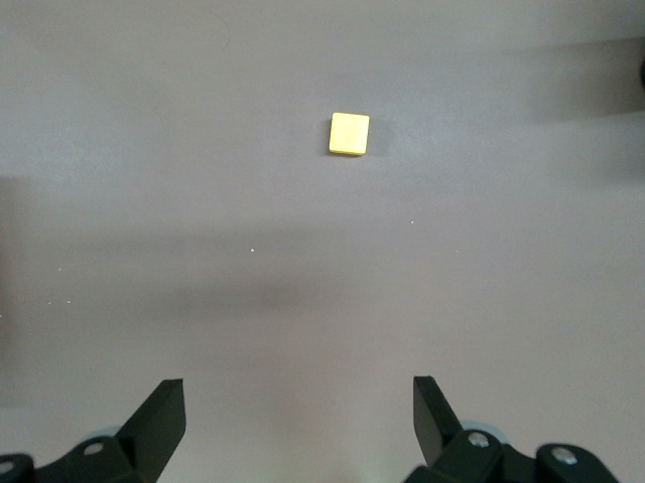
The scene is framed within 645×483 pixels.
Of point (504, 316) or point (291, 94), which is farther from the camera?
point (504, 316)

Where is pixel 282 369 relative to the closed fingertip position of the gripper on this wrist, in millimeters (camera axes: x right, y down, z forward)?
(-58, 145, 466)

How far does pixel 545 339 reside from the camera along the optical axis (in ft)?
1.974

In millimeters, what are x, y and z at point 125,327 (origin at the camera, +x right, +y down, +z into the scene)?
(-324, 137, 629)

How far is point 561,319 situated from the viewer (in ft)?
1.952

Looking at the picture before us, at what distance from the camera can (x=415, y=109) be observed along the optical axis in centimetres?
55.5

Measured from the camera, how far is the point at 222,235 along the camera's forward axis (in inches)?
23.49

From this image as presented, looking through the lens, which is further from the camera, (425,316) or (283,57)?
(425,316)

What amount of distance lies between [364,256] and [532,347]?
0.990 feet

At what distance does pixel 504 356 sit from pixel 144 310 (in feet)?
1.889

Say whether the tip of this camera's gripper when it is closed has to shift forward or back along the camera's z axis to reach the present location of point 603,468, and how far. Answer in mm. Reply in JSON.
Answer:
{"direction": "back", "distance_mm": 73}

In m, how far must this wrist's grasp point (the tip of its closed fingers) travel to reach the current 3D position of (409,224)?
0.448

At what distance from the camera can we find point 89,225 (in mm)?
604

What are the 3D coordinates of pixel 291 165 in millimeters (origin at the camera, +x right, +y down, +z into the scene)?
(-49, -114, 575)

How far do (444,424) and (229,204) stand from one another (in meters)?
0.519

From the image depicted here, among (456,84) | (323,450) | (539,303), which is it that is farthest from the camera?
(323,450)

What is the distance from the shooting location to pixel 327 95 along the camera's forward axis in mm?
557

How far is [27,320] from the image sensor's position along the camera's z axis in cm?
63.5

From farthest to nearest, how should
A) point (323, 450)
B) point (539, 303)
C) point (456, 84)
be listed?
point (323, 450), point (539, 303), point (456, 84)

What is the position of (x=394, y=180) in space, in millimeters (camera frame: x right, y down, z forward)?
(102, -92, 572)

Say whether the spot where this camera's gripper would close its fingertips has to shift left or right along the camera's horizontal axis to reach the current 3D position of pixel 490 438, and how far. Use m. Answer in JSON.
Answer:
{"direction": "right", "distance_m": 0.055}

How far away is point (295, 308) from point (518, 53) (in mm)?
487

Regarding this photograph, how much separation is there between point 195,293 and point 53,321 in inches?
9.66

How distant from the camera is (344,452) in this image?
2.132 feet

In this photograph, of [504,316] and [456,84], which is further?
[504,316]

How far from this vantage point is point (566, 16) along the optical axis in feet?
1.716

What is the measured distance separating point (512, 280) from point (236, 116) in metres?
0.479
